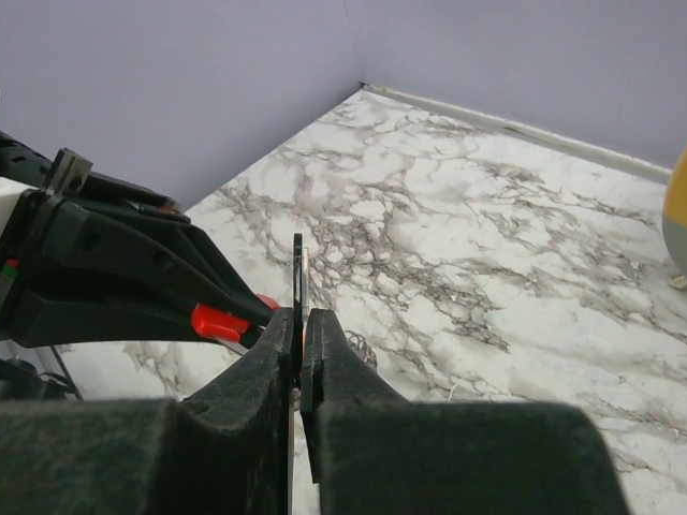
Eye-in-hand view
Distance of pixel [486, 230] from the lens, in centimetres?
61.5 centimeters

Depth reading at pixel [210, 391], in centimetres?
8.2 centimeters

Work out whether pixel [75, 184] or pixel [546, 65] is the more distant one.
pixel [546, 65]

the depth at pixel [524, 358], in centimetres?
48.6 centimeters

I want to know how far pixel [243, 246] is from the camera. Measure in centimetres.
69.2 centimeters

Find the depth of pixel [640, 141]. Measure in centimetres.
62.7 centimeters

